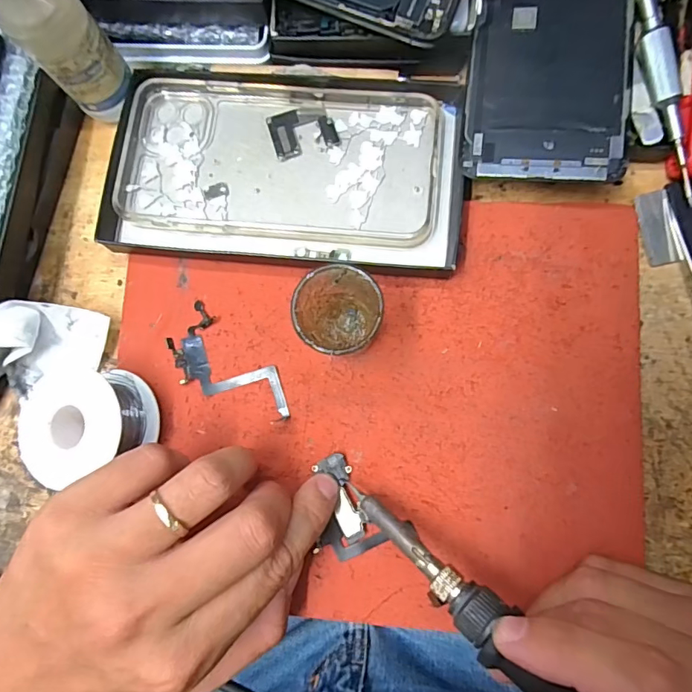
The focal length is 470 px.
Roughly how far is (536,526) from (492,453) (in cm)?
3.7

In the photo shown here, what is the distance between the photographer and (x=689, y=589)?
7.59 inches

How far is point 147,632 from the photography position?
0.157 meters

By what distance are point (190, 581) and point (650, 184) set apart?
27.0 cm

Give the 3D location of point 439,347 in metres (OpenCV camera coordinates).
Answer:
(0.046, 0.001, 0.232)

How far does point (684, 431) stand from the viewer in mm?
223

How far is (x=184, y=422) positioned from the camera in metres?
0.237

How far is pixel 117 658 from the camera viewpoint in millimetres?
156

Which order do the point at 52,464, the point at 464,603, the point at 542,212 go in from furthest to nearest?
the point at 542,212 > the point at 52,464 > the point at 464,603

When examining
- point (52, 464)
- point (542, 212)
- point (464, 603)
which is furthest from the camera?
point (542, 212)

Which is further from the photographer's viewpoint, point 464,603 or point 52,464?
point 52,464

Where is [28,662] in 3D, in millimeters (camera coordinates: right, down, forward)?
(-113, 112, 169)

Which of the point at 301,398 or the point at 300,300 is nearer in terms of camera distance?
the point at 300,300

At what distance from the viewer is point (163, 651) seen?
0.516 ft

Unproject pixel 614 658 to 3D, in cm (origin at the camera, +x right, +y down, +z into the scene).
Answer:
(8.1, 9.4, 14.3)

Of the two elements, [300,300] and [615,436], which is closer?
[300,300]

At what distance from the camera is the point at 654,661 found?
0.141 m

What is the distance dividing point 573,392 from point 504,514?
0.066 metres

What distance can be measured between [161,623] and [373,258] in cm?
17.4

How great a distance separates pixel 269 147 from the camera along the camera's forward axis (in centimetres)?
24.9

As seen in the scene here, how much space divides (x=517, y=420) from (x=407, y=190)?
0.409ft

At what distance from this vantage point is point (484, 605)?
0.583ft
